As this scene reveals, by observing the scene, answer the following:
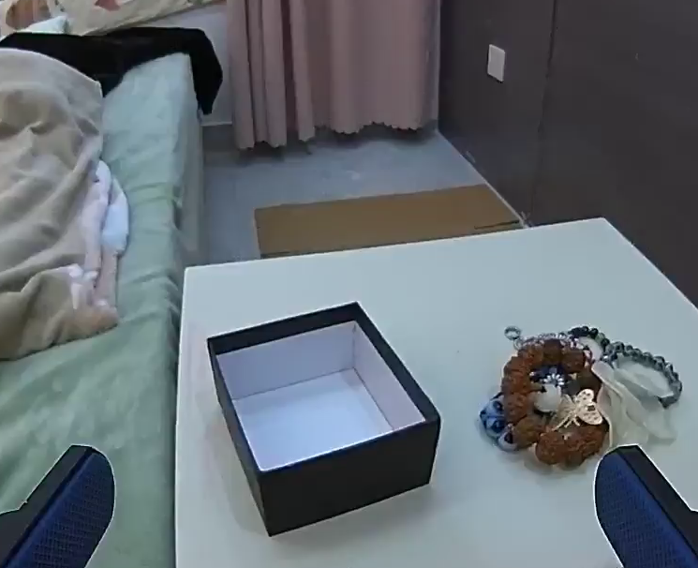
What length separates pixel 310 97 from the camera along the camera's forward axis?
179.1cm

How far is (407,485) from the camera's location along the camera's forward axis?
325 mm

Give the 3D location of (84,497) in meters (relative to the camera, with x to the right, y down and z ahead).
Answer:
(-0.049, 0.040, 0.095)

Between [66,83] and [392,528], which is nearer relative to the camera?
[392,528]

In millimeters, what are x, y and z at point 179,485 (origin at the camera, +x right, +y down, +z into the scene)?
(-105, 124, 331)

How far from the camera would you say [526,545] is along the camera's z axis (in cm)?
29.2

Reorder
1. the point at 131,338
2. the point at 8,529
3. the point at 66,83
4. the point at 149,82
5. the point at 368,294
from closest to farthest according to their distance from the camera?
the point at 8,529
the point at 131,338
the point at 368,294
the point at 66,83
the point at 149,82

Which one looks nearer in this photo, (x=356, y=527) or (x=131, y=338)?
(x=356, y=527)

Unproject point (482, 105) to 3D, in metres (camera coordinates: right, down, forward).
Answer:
(0.400, -0.537, 1.647)

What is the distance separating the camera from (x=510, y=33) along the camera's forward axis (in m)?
1.389

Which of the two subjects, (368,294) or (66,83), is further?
(66,83)

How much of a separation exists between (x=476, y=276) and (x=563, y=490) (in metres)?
0.237

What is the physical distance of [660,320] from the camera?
1.474 ft

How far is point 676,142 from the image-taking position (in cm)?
87.0

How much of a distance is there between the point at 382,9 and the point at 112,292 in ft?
4.916

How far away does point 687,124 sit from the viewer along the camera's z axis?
32.75 inches

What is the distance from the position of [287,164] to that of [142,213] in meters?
1.218

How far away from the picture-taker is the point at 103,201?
2.047 ft

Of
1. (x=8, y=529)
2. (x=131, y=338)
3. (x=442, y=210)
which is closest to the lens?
(x=8, y=529)

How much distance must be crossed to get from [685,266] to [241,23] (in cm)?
136.1

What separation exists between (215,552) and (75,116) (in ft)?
2.184

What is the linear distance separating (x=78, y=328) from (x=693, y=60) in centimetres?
95.8

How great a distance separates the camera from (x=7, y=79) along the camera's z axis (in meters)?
0.656
